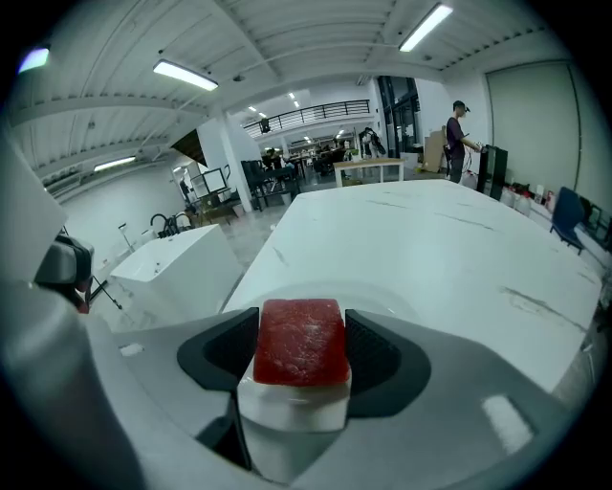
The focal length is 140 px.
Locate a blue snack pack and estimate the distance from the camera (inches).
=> No blue snack pack visible
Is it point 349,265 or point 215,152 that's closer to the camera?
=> point 349,265
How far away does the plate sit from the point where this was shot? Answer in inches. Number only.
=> 5.6
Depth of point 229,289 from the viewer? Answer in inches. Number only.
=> 51.7
